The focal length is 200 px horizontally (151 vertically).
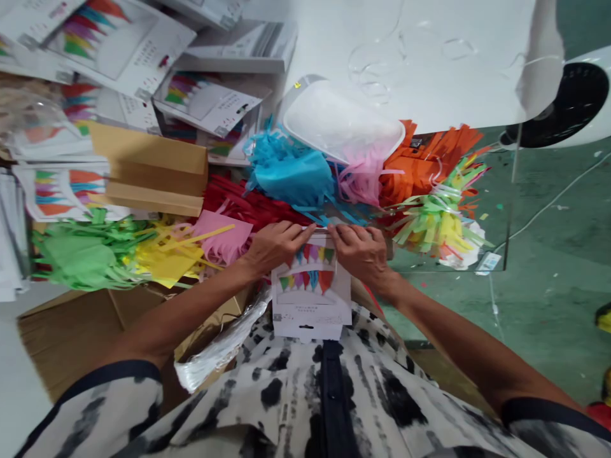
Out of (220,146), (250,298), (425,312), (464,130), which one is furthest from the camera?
(250,298)

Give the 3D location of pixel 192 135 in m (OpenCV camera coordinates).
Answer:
(-0.211, -0.230, 0.359)

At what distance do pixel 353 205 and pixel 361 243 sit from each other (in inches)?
4.69

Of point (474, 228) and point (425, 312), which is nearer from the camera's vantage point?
point (425, 312)

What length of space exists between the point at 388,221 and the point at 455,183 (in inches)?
5.28

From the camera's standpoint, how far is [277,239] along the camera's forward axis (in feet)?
1.10

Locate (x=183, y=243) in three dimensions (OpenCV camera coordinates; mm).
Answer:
(-240, 39, 375)

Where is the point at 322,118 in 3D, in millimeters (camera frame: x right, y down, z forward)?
(29, -267, 370)

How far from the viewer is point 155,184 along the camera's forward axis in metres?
0.37

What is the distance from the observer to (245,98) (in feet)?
1.11

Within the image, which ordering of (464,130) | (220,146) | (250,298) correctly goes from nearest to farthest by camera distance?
(220,146), (464,130), (250,298)

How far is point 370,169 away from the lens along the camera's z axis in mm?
347

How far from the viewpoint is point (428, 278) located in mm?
1416

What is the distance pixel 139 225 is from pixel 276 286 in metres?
0.35

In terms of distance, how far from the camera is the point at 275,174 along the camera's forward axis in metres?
0.34

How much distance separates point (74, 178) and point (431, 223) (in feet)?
2.22

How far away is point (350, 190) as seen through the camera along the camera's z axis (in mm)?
375

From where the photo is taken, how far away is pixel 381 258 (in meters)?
0.36

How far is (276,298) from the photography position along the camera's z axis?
0.44 metres

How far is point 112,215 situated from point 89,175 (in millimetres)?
108

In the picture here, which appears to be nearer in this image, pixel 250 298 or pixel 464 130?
pixel 464 130

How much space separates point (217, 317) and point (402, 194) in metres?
0.74

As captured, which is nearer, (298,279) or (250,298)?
(298,279)
